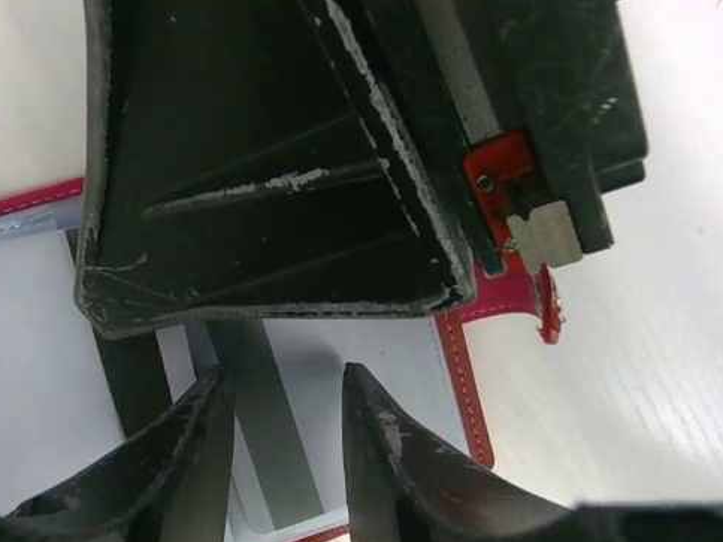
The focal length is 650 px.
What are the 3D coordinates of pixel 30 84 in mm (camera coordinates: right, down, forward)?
(-74, -42, 138)

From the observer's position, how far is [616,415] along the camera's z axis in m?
0.190

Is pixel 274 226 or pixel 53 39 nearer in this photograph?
pixel 274 226

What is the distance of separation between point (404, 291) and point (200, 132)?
36 mm

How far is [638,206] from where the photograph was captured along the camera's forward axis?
0.191 metres

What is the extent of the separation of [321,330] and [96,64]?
0.089m

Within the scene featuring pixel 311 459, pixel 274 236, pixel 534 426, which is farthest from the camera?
pixel 534 426

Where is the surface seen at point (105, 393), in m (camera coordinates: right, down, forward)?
(-0.056, 0.027, 0.135)

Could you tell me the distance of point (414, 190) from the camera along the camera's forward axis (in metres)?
0.085

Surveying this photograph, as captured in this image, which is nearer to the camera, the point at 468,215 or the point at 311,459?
the point at 468,215

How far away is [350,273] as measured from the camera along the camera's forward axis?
9.6cm

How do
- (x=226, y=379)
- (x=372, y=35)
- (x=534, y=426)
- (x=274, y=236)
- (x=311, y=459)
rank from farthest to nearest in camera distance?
(x=534, y=426) → (x=311, y=459) → (x=226, y=379) → (x=274, y=236) → (x=372, y=35)

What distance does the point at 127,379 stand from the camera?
0.449 ft

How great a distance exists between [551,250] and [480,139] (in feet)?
0.054

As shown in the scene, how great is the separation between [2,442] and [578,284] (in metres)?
0.151

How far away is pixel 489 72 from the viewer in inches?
2.92

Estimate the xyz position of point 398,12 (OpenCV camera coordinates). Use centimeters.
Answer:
(0.4, -2.8, 7.3)

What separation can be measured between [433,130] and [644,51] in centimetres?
13.6

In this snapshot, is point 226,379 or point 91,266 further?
point 226,379

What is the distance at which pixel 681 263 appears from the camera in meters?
0.196

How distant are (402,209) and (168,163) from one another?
0.116ft

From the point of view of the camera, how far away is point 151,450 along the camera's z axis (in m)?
0.089

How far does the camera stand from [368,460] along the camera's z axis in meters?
0.098
